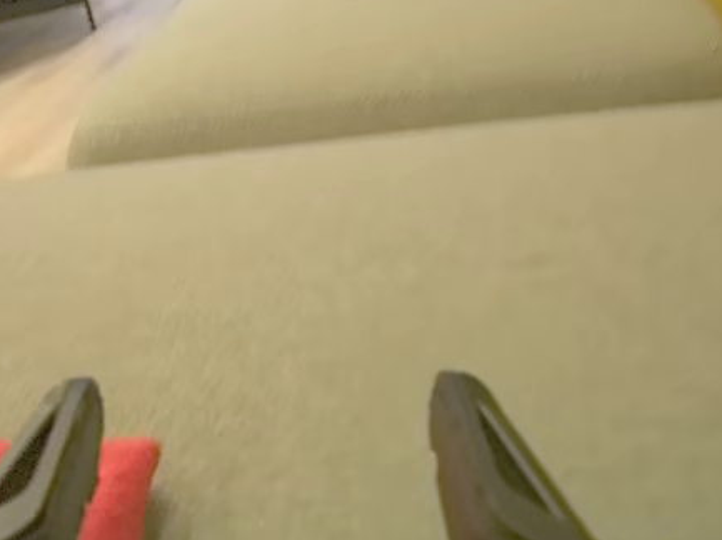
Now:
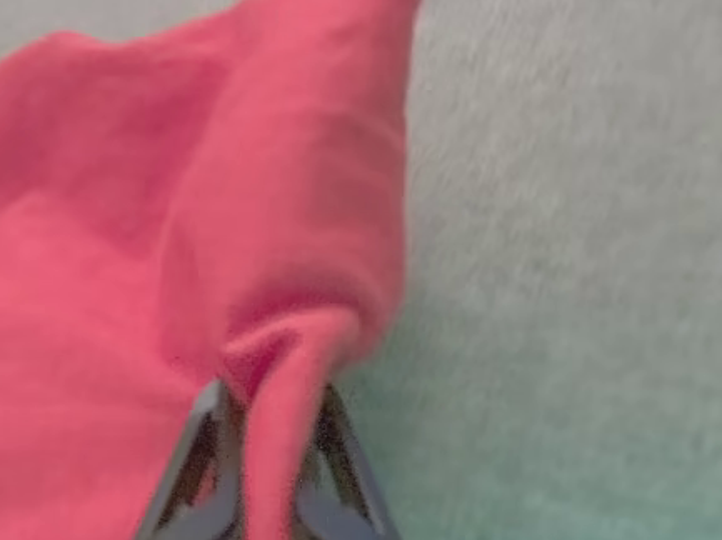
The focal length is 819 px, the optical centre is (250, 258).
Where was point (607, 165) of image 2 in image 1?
[228, 441]
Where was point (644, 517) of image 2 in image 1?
out of view
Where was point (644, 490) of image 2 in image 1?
out of view
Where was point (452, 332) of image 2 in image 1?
out of view
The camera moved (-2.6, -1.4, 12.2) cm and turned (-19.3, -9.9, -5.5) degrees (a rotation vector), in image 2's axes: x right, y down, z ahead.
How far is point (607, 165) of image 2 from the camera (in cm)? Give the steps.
Same point in image 1: (228, 441)
Lens distortion: small
Without the rotation = (228, 441) rotated by (19.3, 9.9, 5.5) degrees = (367, 166)
Parallax in x = 367 - 607 = -240 px
Pixels from centre = 367 - 250 = 117 px
Depth = (focal length · move right - pixels from centre · move ahead) / parallax = (819 · (-2.6) - 117 · 12.2) / (-240) = (-2129.4 - 1427.4) / (-240) = -3556.8 / (-240) = 14.8 cm
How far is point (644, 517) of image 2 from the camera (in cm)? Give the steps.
Same point in image 1: out of view, so can't triangulate
Estimated depth ≈ 10.9 cm
